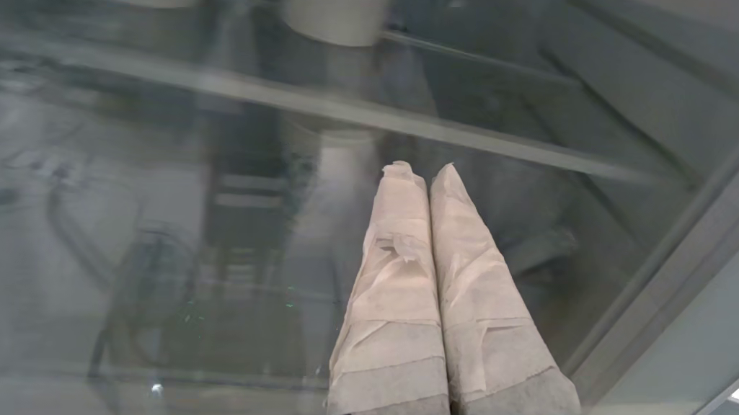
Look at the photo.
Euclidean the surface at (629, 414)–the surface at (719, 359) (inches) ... 2
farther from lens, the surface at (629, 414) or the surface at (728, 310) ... surface at (629, 414)
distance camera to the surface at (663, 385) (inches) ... 8
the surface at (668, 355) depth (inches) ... 8
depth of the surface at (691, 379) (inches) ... 7
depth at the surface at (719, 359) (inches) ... 7
